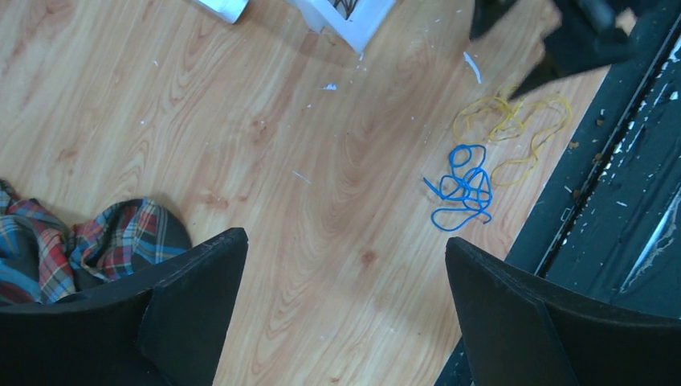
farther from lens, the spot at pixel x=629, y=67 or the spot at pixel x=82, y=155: The spot at pixel x=82, y=155.
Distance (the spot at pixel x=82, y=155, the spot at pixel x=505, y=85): 17.7 in.
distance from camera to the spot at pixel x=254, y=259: 14.1 in.
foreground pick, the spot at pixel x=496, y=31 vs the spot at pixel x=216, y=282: The spot at pixel x=216, y=282.
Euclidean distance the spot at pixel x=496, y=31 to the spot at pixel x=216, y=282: 13.1 in.
